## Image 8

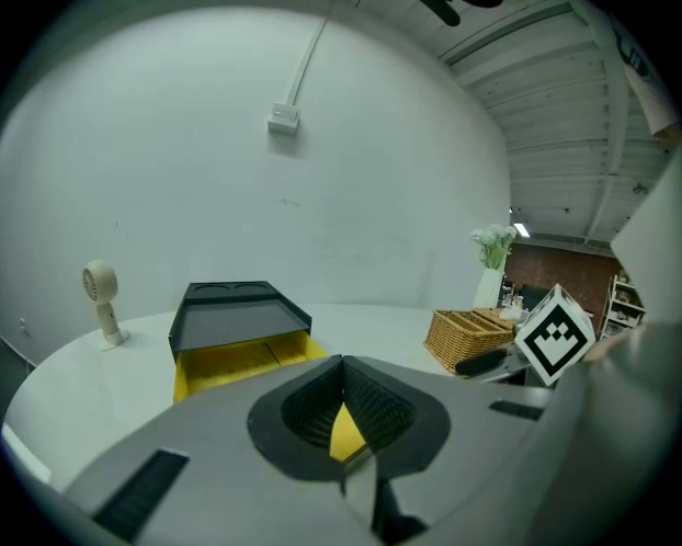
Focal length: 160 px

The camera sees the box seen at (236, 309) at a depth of 11.4 inches.
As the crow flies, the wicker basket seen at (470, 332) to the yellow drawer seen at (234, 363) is 16.0 inches.
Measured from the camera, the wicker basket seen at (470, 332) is 9.6 inches away.
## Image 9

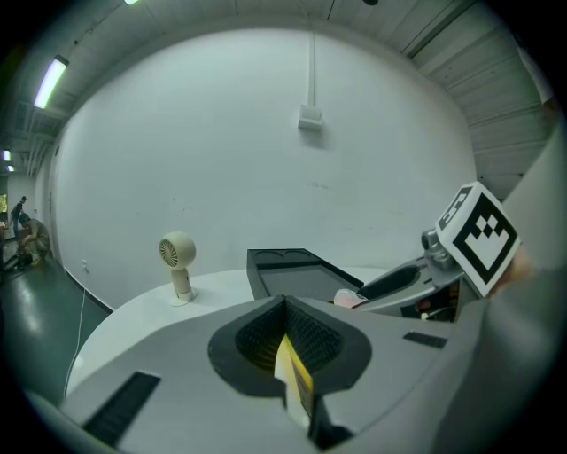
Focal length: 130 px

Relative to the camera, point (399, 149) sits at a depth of 19.4 inches.
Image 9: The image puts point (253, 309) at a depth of 3.3 inches.
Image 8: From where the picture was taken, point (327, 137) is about 18.7 inches away.
